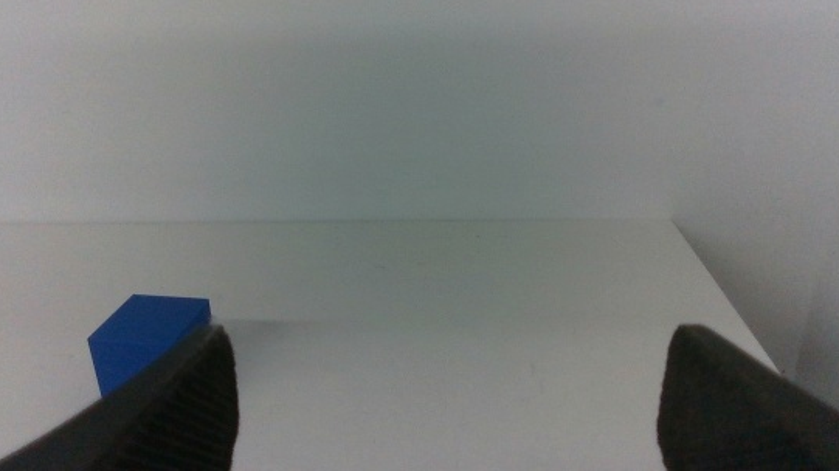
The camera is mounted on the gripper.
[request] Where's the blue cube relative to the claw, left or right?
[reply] left
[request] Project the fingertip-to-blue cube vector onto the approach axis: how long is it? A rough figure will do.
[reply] 253mm
